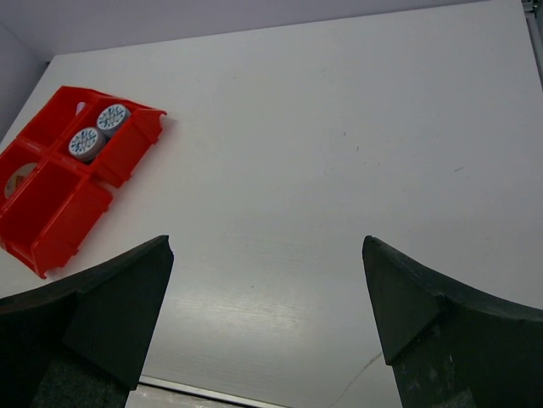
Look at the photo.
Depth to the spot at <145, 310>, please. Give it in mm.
Approximately 121 millimetres
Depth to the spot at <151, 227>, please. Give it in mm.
Approximately 561 millimetres
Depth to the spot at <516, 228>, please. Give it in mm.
Approximately 421 millimetres
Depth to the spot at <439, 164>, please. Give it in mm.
Approximately 485 millimetres
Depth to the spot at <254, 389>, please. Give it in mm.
Approximately 413 millimetres
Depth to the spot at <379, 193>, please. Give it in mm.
Approximately 488 millimetres
